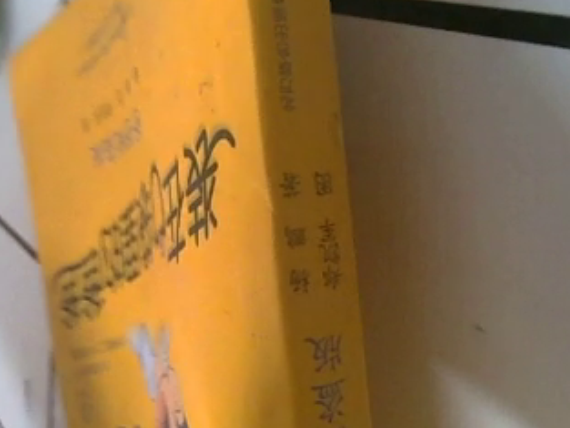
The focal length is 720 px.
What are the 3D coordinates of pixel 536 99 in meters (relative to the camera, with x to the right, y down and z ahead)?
(0.034, -0.015, 0.100)

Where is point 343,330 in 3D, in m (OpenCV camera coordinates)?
(0.007, 0.015, 0.093)

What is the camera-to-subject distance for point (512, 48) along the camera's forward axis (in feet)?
0.335

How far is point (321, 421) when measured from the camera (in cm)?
9.1

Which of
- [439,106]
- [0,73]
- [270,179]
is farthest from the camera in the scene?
[0,73]

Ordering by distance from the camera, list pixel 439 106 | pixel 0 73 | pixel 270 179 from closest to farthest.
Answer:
1. pixel 270 179
2. pixel 439 106
3. pixel 0 73

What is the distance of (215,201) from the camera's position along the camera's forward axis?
4.06 inches

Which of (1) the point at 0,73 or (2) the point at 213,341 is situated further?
(1) the point at 0,73

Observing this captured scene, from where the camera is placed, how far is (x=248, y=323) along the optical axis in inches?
3.83

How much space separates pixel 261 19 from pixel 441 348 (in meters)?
0.058

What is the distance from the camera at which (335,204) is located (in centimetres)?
9.4

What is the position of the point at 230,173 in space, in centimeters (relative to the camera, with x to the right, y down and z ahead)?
(-0.8, -0.5, 9.8)

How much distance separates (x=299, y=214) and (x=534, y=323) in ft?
0.124

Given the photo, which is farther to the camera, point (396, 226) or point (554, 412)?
point (396, 226)

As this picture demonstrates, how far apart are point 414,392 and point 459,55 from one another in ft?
0.178

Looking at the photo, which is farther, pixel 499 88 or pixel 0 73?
pixel 0 73

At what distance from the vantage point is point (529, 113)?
101mm

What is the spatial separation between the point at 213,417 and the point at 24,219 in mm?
182

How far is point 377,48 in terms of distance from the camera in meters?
0.122

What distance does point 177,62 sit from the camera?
0.110m

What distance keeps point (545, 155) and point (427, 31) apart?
28 mm

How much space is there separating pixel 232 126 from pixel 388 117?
3.4 cm

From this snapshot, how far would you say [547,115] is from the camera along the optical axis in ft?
0.323
